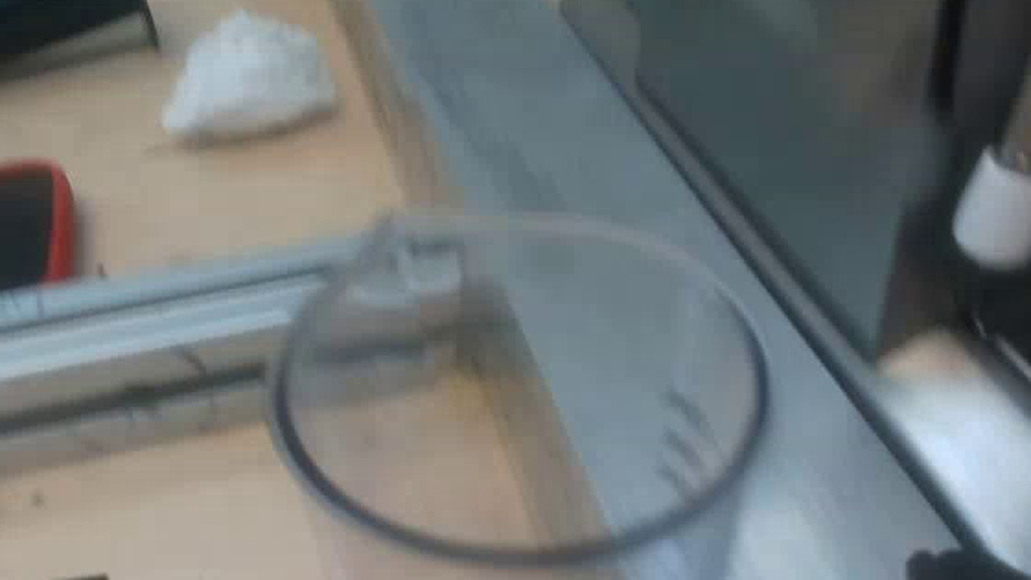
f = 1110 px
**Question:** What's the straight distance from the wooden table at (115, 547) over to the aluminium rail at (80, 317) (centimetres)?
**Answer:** 5.5 cm

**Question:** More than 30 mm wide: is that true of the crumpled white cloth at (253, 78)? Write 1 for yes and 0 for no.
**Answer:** 1

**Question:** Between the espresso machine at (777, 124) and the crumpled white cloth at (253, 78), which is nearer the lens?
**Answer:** The espresso machine

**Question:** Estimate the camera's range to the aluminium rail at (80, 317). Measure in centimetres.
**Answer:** 26.0 cm

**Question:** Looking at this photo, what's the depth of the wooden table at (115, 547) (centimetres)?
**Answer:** 24.5 cm

